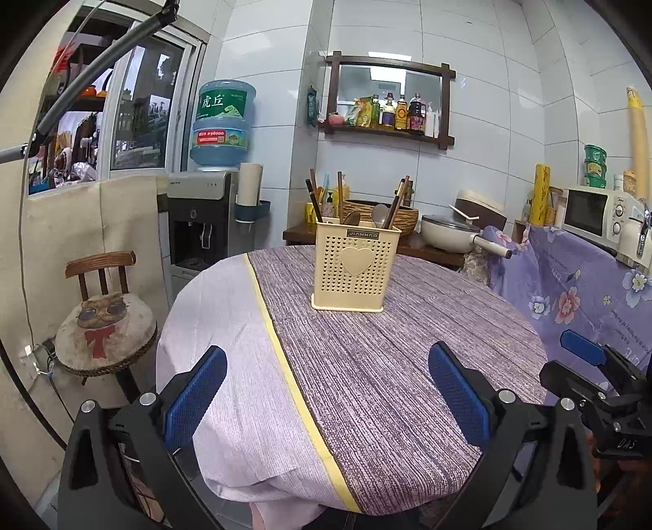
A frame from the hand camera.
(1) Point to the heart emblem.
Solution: (353, 267)
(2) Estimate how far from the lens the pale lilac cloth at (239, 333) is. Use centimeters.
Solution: 34.6 cm.
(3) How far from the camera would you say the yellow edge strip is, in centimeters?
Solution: 30.7 cm.
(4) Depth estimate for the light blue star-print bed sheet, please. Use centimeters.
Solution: Not found.
